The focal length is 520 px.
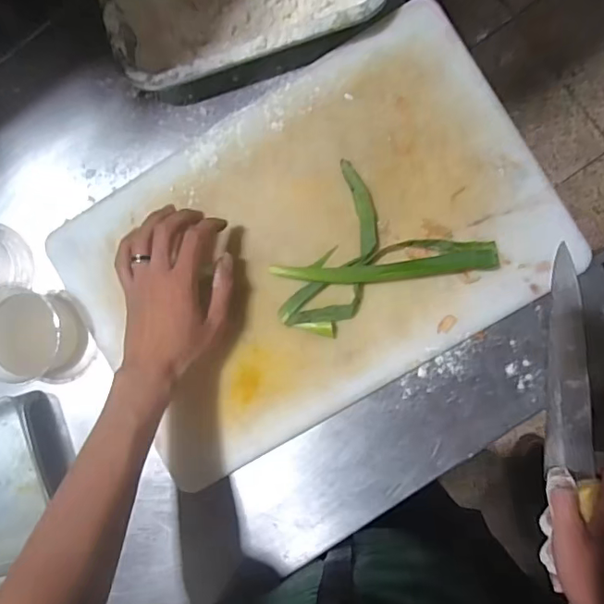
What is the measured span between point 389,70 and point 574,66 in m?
1.066

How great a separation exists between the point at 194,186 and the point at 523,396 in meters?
0.371

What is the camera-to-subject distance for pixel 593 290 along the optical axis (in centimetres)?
50.1

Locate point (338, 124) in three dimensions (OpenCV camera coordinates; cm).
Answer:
(3.4, -16.7, 50.6)

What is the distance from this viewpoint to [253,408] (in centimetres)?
49.4

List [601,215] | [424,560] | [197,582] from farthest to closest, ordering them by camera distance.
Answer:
1. [601,215]
2. [197,582]
3. [424,560]

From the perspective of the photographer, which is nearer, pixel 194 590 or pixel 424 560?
pixel 424 560

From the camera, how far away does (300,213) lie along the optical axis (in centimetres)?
49.9

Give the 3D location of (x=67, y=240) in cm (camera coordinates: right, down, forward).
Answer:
(-23.6, -6.2, 51.3)

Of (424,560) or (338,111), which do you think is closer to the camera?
(424,560)

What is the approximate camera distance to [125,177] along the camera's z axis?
0.527 meters

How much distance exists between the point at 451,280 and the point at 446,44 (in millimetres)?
216

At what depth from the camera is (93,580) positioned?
0.325 m

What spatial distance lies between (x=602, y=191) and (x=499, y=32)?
0.465 meters

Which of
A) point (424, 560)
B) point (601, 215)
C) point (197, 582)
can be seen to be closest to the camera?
point (424, 560)

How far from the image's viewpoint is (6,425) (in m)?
0.466

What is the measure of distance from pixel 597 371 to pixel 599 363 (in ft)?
0.084

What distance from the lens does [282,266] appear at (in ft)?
1.568

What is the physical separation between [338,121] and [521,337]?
0.266 meters

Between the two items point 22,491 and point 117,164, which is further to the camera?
point 117,164

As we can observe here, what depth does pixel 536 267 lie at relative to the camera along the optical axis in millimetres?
492

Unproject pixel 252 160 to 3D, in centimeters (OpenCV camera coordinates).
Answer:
(-4.7, -13.5, 50.6)

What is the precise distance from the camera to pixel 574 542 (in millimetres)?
382
